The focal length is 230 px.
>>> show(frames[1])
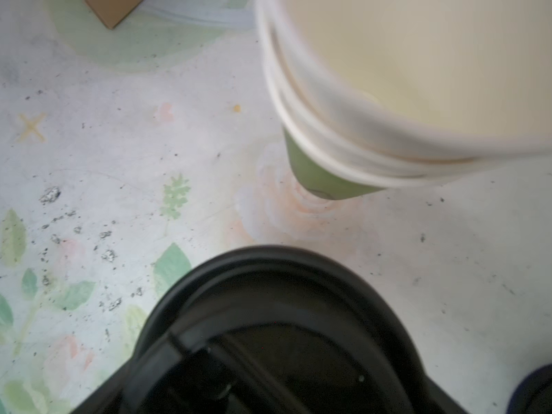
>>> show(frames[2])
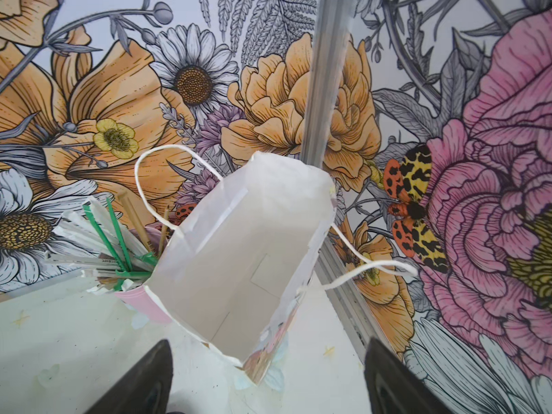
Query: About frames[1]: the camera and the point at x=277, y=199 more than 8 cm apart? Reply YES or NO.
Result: YES
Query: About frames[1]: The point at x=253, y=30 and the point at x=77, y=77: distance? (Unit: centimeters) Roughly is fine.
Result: About 16 cm
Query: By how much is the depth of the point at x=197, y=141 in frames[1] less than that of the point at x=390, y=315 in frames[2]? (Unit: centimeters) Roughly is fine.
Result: 24 cm
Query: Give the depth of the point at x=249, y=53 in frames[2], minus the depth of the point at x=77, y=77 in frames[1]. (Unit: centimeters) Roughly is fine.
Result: 15 cm
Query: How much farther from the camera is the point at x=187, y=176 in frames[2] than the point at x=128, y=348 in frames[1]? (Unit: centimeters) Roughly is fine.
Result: 28 cm
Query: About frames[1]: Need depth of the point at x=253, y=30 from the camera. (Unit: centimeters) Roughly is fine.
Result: About 20 cm
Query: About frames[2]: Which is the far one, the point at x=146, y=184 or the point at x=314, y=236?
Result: The point at x=146, y=184
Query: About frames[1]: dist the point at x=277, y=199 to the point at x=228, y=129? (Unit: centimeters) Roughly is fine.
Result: About 7 cm
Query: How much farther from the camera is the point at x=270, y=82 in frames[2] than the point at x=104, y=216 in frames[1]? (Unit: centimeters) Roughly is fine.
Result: 21 cm
